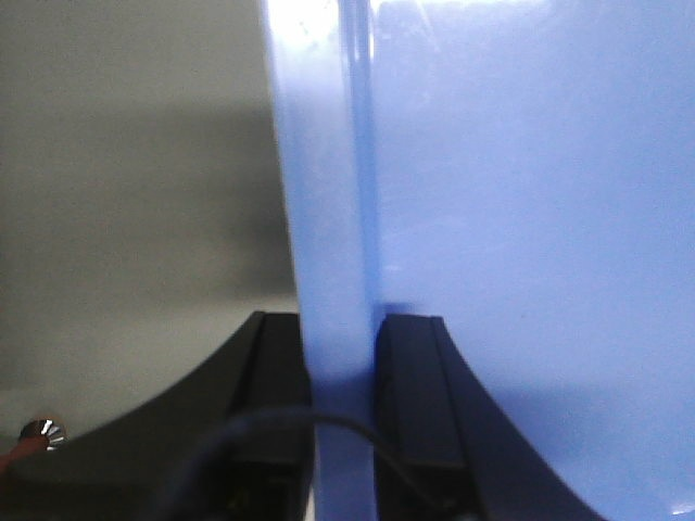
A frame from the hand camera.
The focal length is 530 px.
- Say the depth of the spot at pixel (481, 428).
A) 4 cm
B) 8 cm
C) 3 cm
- B) 8 cm
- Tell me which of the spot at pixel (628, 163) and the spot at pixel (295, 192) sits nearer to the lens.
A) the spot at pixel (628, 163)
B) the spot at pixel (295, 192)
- B) the spot at pixel (295, 192)
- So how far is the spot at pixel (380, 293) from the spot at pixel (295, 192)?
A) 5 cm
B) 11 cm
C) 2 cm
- A) 5 cm
